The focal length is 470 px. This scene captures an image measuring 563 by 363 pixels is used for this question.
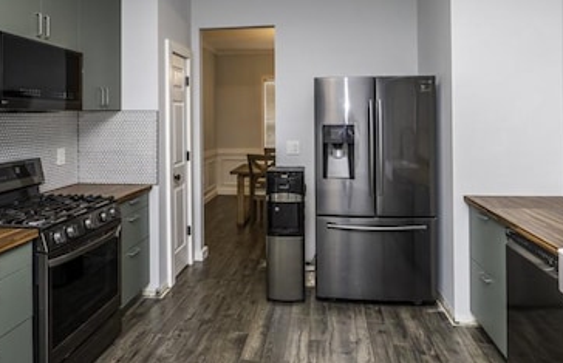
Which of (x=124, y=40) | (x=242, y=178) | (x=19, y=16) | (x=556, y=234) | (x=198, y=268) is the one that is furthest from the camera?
(x=242, y=178)

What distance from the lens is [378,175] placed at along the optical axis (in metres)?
3.50

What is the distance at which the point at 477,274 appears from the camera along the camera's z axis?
305cm

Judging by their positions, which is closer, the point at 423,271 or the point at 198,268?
the point at 423,271

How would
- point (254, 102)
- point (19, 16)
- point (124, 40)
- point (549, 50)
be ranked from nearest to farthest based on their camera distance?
point (19, 16) → point (549, 50) → point (124, 40) → point (254, 102)

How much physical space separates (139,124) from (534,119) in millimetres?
2847

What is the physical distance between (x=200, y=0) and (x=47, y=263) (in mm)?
3114

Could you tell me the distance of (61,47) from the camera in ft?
9.37

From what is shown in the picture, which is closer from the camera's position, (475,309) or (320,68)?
(475,309)

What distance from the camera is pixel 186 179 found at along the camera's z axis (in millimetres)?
4440

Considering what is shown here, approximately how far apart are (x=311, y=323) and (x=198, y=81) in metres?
2.63

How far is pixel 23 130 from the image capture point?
3086 mm

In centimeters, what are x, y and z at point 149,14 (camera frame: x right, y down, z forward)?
(-103, -131, 363)

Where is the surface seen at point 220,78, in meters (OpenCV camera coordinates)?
(-1.13, -1.93, 8.66)

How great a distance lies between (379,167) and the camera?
349cm

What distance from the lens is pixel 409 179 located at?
3.48 m

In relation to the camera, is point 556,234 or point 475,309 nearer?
point 556,234

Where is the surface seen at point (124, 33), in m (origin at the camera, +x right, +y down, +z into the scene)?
(-1.23, -1.17, 3.67)

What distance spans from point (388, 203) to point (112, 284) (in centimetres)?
198

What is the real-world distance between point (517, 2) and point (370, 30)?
1430 millimetres

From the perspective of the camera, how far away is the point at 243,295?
3.82 m

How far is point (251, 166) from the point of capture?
641cm

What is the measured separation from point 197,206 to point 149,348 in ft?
6.25
